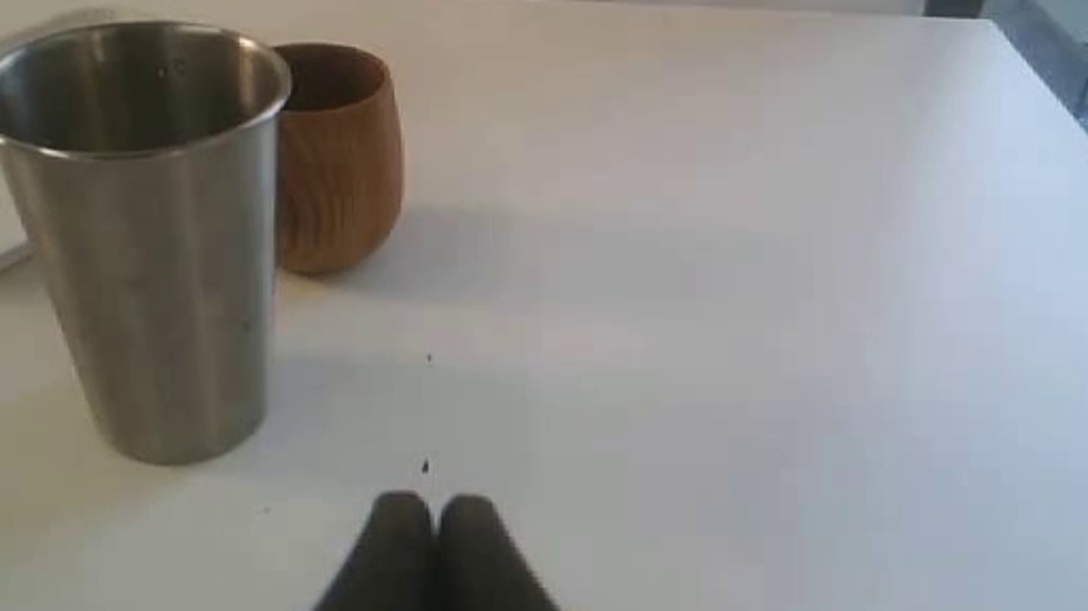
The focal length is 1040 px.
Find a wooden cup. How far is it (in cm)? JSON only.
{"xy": [336, 155], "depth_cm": 39.1}
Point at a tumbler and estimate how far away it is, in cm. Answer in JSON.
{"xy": [151, 240], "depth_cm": 27.5}
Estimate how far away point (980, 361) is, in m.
0.394
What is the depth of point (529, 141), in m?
0.545
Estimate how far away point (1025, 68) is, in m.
0.625
